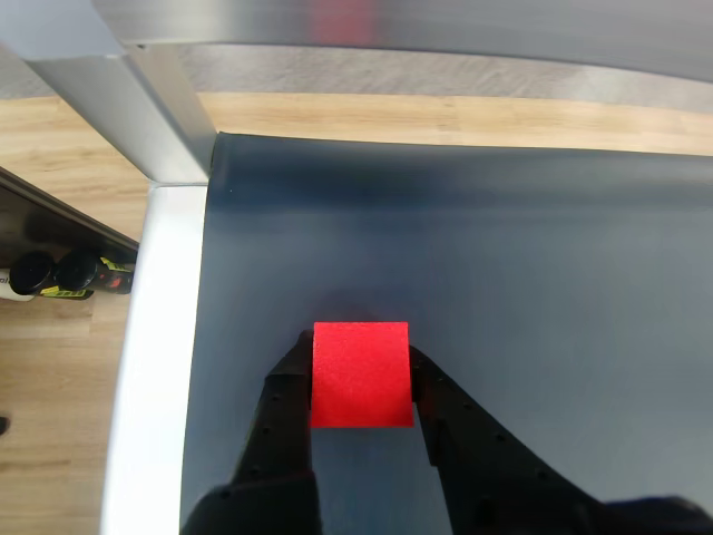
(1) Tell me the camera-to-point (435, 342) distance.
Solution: Roughly 17.0 centimeters
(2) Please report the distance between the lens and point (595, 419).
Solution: Roughly 16.5 centimeters
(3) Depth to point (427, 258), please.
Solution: Roughly 18.1 centimeters
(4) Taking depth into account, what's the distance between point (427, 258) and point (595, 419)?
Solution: Roughly 14.0 centimeters
